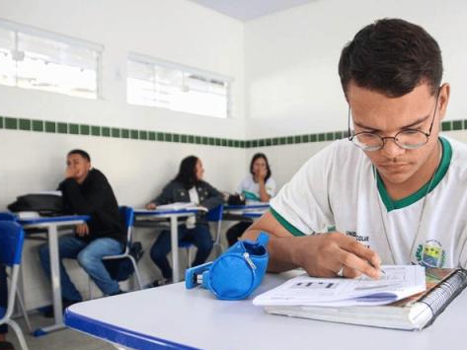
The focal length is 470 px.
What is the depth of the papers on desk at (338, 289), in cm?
75.5
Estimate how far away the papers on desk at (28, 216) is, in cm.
341.1
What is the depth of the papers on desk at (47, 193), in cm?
386.5
